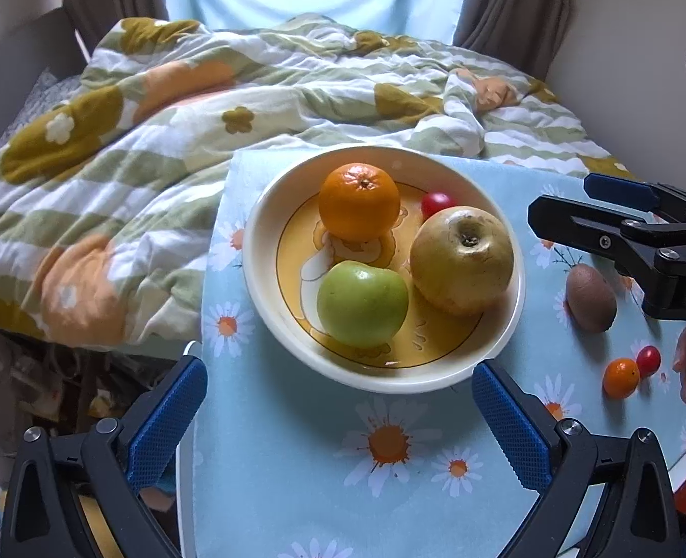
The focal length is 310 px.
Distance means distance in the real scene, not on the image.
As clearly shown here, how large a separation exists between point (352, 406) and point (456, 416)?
0.234 ft

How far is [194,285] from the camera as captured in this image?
395 millimetres

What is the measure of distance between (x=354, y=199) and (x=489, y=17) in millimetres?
1390

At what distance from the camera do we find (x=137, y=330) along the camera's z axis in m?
0.423

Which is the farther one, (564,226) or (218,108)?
(218,108)

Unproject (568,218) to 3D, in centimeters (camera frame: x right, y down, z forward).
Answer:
(9.1, -2.4, 10.1)

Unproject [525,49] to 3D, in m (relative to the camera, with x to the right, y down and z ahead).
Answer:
(0.857, -1.057, 0.985)

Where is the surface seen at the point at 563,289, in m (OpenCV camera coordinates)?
(0.207, 0.011, 0.243)

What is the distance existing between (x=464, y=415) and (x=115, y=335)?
51.6 cm

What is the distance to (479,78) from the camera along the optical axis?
2.472 feet

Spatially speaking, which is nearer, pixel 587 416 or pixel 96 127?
pixel 587 416

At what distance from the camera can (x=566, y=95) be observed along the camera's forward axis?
0.913m

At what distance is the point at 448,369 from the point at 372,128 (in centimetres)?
57.9

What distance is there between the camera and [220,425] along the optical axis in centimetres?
17.2

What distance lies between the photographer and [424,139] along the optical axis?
487 mm

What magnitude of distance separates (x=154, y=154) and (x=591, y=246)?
2.117ft

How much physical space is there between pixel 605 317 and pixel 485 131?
0.656 m

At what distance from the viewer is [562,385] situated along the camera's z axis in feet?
0.654

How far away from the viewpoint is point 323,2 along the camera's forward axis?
958 millimetres

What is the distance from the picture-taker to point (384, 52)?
0.827 metres

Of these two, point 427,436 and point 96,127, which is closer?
point 427,436

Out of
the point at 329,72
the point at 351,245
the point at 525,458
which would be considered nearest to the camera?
the point at 525,458

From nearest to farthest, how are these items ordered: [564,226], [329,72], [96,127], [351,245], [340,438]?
1. [564,226]
2. [340,438]
3. [351,245]
4. [96,127]
5. [329,72]
